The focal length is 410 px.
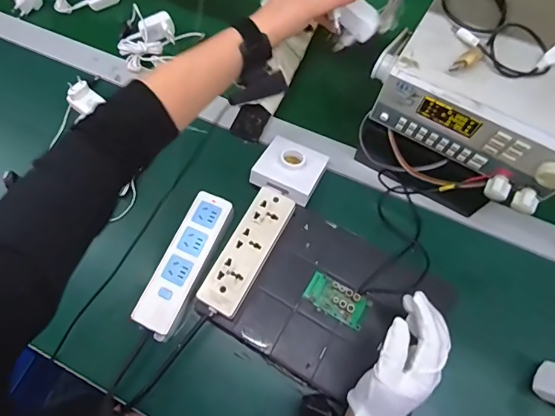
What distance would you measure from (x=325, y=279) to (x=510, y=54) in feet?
1.099

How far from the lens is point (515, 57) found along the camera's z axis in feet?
1.490

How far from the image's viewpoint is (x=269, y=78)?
472 millimetres

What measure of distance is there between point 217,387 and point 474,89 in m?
0.454

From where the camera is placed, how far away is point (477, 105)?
43.0 cm

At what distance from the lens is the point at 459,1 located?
486mm

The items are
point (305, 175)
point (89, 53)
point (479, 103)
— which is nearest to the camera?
point (479, 103)

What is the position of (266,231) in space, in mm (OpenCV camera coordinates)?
(-15, 29, 539)

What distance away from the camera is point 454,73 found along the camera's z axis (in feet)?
1.455

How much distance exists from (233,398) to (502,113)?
443mm

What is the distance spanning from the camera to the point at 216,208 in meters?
0.575

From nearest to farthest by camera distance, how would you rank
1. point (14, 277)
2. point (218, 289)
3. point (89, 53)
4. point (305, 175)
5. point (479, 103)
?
point (14, 277) < point (479, 103) < point (218, 289) < point (305, 175) < point (89, 53)

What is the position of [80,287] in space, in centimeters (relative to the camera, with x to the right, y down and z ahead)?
(-26.6, 10.6, 55.1)

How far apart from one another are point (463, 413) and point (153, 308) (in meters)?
0.421

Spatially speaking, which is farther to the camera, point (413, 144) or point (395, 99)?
point (413, 144)

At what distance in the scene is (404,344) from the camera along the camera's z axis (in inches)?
16.93

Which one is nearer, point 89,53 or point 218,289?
point 218,289

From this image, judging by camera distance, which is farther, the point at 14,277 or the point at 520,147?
the point at 520,147

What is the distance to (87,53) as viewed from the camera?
2.324 ft

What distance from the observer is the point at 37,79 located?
920 millimetres

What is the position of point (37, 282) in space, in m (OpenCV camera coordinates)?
(-0.185, 0.057, 0.313)

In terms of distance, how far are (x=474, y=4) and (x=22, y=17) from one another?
767mm

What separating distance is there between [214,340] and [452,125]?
15.27 inches
